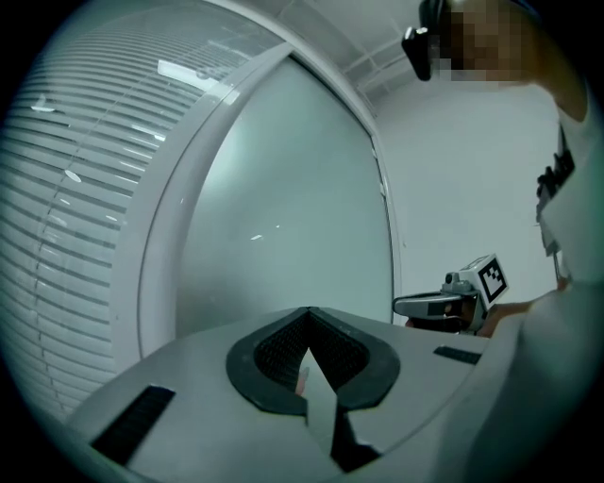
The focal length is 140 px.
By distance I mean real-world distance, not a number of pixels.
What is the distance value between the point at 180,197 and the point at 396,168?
55.93 inches

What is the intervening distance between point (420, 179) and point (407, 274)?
28.48 inches

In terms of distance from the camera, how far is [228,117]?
7.28 inches

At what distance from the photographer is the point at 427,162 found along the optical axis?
825mm

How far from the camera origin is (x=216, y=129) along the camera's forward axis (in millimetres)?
169

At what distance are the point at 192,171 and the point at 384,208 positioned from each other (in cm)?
94.1

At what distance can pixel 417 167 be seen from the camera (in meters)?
0.889

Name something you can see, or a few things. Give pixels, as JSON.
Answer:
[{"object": "glass", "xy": [283, 226]}]

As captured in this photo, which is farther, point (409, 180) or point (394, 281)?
point (409, 180)

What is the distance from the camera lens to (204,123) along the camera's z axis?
6.02 inches

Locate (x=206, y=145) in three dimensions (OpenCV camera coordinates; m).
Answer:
(-0.138, -0.135, 0.159)

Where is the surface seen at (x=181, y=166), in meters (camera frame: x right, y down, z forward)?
(-0.153, -0.092, 0.135)

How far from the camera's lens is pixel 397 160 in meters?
1.027

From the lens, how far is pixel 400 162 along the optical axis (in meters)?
1.003

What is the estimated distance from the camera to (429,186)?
80.5cm

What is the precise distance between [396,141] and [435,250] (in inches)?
41.41
